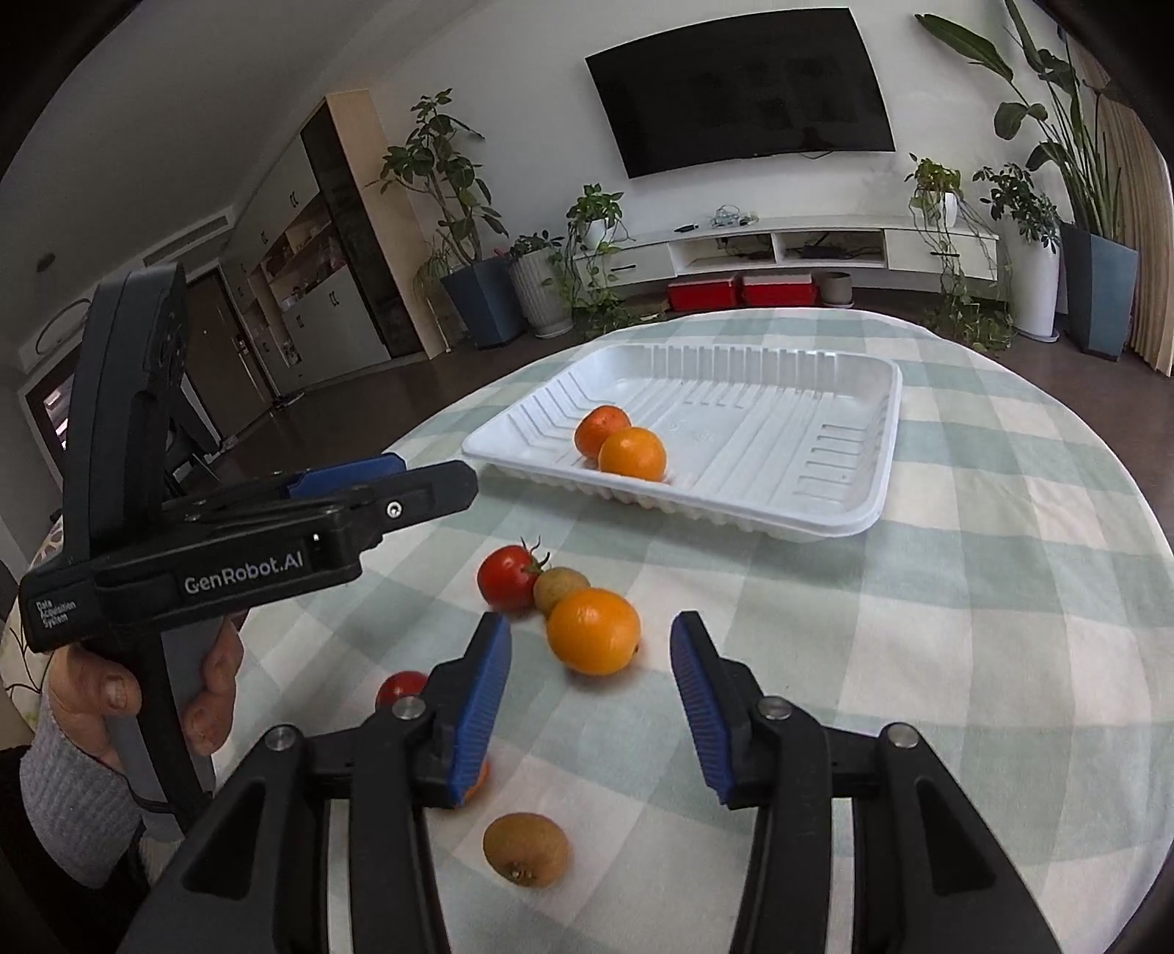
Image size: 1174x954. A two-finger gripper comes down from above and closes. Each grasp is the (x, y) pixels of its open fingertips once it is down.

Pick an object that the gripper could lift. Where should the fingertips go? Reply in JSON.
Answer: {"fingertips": [[511, 900], [562, 804]]}

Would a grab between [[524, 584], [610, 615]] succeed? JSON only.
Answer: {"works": false, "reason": "finger_hits_object"}

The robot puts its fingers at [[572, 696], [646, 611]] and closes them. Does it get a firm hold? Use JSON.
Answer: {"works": true}

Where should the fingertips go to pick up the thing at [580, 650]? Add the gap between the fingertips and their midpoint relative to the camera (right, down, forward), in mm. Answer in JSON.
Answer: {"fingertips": [[538, 677], [664, 616]], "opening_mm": 59, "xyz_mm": [6, 57, 180]}

